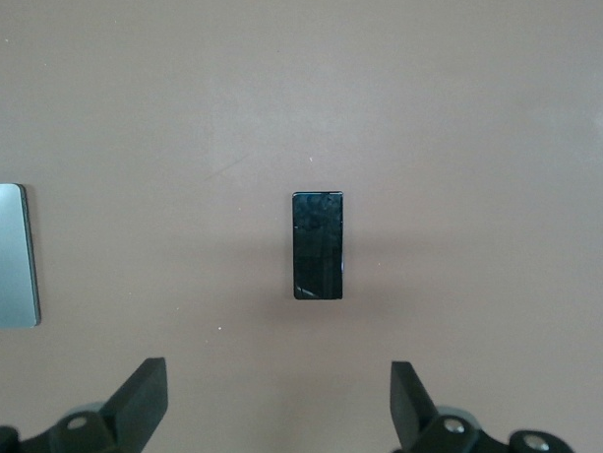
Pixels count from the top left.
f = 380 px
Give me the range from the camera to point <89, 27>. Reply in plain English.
Roughly 51.9 centimetres from the viewpoint.
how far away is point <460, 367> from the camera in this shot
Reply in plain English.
57.7 centimetres from the camera.
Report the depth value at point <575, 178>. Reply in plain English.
It's about 54.1 centimetres away.
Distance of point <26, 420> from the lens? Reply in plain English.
Depth: 59.3 centimetres.
